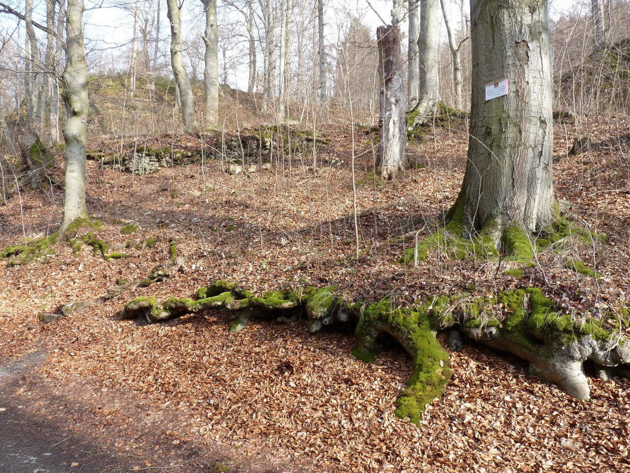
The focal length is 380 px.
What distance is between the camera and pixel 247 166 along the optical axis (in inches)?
496

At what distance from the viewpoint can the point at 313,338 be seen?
4773 mm

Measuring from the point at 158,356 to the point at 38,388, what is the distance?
1.44 meters

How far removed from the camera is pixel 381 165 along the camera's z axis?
9.63 metres

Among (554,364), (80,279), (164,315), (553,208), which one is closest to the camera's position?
(554,364)

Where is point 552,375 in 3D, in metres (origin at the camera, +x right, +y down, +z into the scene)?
(2.10, 1.23, 3.35)

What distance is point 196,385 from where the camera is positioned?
4.44 meters

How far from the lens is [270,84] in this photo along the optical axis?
16.0 meters

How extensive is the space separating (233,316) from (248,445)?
2481mm

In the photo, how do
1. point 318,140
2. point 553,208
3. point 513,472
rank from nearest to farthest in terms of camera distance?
1. point 513,472
2. point 553,208
3. point 318,140

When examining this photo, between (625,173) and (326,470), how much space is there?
7.58m

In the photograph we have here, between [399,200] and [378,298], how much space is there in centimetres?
426

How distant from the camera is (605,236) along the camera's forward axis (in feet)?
15.7

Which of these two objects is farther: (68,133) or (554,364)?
(68,133)

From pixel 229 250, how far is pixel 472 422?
530 centimetres

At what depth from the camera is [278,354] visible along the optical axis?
4625mm

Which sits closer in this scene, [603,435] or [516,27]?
[603,435]

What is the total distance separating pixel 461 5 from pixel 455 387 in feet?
70.9

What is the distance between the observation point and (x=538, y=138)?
4.59m

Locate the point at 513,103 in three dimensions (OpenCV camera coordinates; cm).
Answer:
(240, -160, 457)

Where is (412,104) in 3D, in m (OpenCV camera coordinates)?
(3.33, -4.52, 13.01)

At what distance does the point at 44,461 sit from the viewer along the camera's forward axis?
3453 mm

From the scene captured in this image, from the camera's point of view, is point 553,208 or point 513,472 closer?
point 513,472
